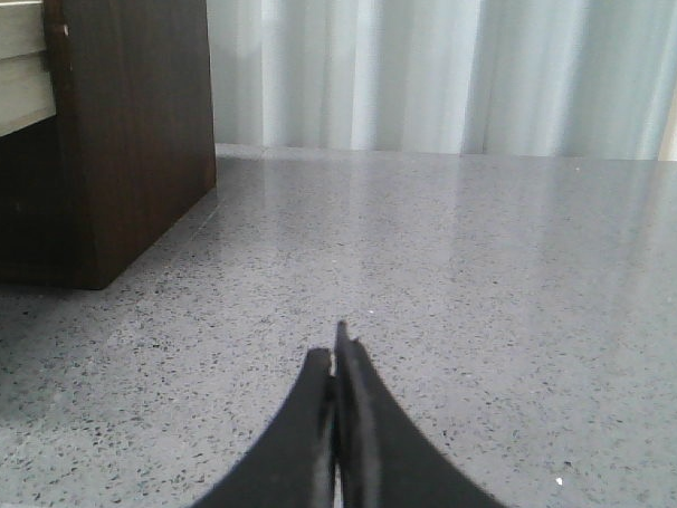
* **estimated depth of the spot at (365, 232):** 18.7in.
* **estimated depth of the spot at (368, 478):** 2.8in.
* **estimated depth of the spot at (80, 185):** 13.0in.
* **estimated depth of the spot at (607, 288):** 15.4in.
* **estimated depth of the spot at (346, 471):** 3.5in.
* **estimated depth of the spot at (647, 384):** 11.4in.
